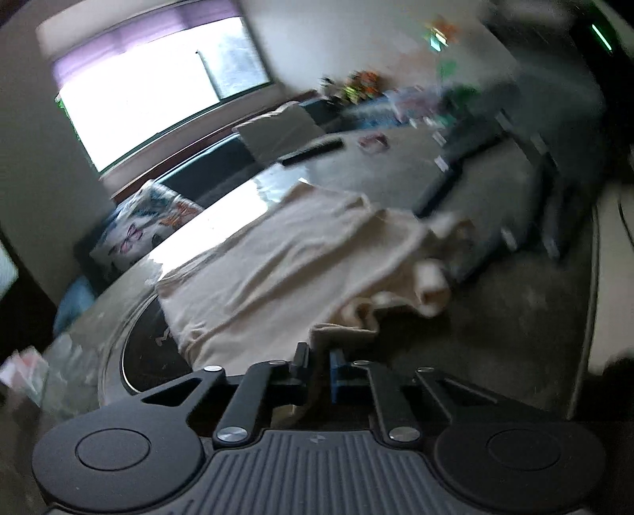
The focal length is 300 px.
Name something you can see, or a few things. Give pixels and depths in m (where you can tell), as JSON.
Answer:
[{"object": "cream garment", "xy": [285, 262]}, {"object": "table", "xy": [515, 317], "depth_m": 0.163}]

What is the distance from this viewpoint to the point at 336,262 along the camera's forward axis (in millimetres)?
259

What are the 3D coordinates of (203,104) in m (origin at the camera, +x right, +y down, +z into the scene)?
(-1.132, -1.710, 2.360)

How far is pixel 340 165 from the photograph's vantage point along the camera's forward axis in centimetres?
52.9

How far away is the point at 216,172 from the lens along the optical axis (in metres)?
1.830

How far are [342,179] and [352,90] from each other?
2152mm

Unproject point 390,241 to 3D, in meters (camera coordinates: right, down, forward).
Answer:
(0.063, -0.034, 0.255)

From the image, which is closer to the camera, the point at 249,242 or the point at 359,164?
the point at 249,242

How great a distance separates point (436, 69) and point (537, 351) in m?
2.192

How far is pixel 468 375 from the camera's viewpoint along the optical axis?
0.489ft

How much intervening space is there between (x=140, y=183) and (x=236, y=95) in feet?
4.699

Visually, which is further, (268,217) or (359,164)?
(359,164)

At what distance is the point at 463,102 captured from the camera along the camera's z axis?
1.498 meters

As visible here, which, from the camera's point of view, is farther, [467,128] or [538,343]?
[467,128]

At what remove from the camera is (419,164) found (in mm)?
404

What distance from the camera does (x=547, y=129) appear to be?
11.9 cm

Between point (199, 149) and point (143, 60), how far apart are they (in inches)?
48.08

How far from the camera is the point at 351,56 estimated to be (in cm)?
194.2
